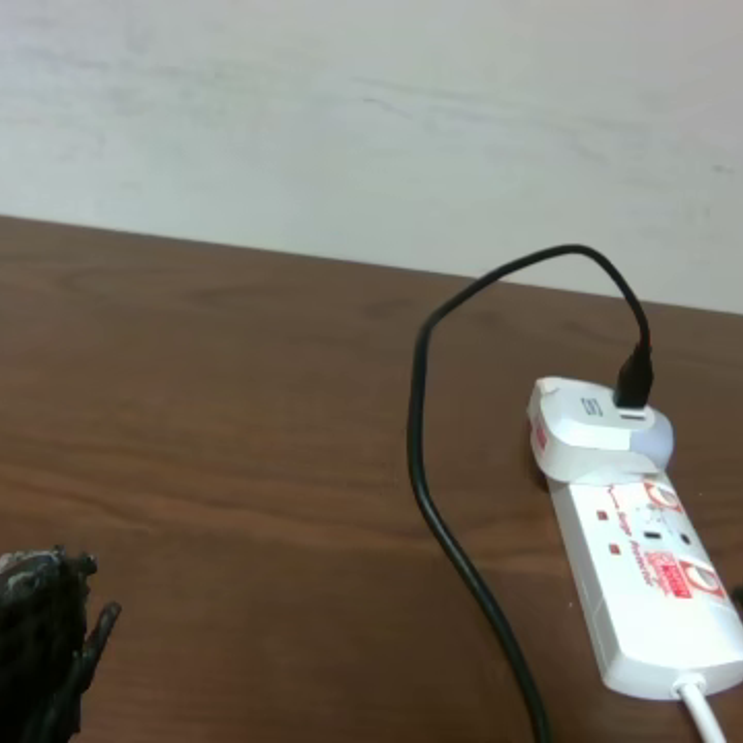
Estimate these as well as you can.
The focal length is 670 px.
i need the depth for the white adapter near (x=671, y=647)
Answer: About 26.2cm
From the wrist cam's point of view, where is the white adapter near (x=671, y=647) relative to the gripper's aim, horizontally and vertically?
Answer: 10.4cm right, 13.8cm down
